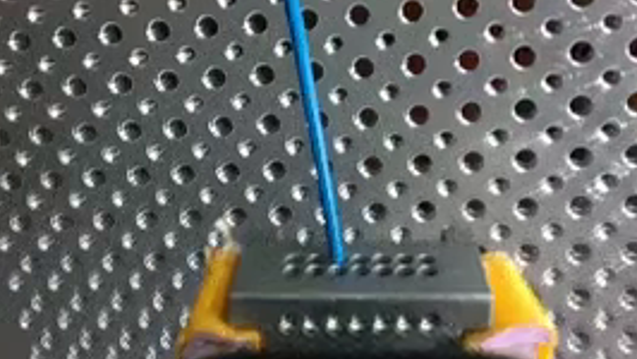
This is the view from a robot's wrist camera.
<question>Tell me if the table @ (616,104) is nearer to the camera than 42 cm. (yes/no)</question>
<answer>Yes</answer>
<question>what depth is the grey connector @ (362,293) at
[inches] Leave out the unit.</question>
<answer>4.4</answer>
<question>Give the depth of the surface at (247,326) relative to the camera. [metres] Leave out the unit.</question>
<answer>0.113</answer>
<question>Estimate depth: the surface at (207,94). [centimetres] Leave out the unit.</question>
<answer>29.3</answer>
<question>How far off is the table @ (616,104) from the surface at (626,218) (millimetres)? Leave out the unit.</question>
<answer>46</answer>
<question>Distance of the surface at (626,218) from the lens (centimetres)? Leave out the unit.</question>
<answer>27.7</answer>
